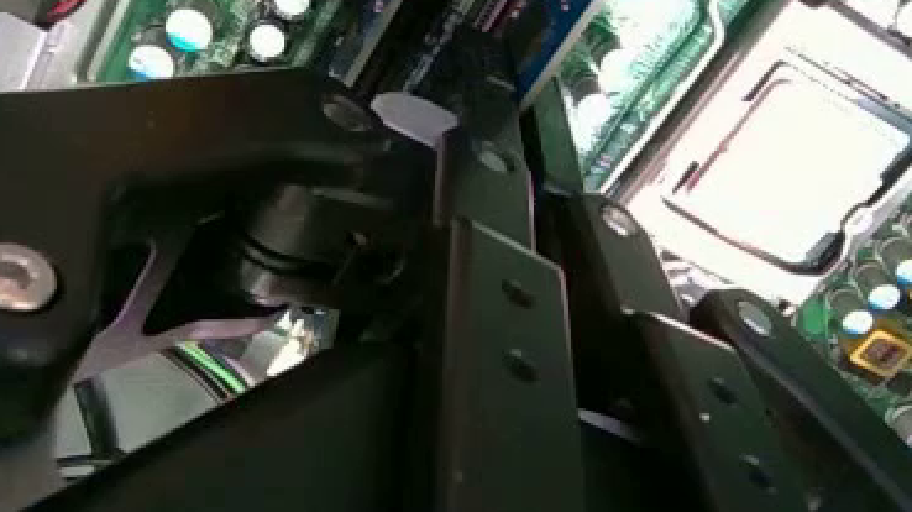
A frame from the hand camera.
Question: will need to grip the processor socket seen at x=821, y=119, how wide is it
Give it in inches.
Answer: Around 2.2 in, I'd say.

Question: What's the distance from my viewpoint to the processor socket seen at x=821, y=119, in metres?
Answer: It's about 0.174 m away.

